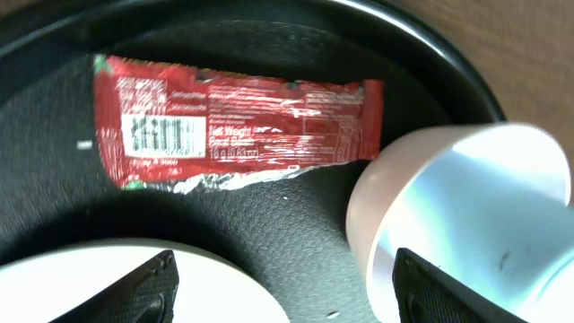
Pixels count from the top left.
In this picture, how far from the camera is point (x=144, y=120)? 11.5 centimeters
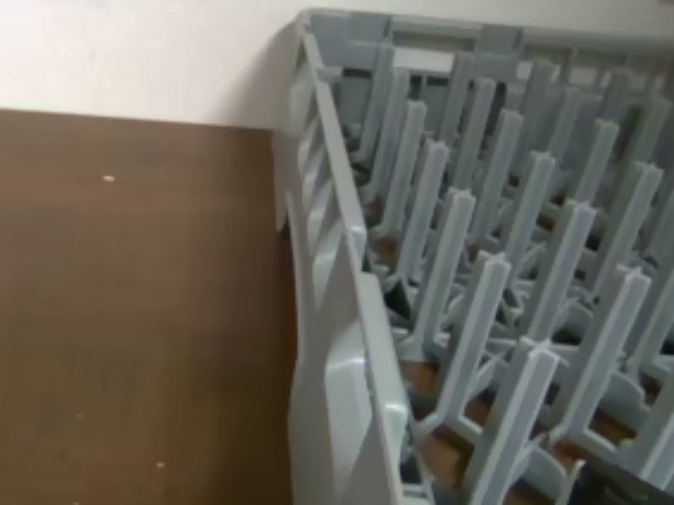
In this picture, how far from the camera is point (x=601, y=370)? 35.2 centimeters
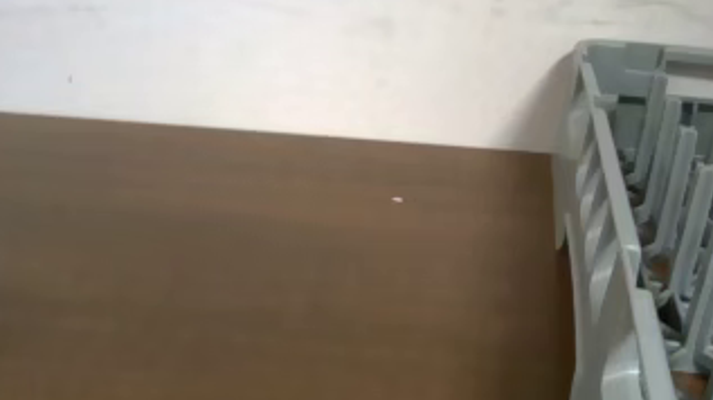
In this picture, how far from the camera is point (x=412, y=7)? 58.1 centimeters
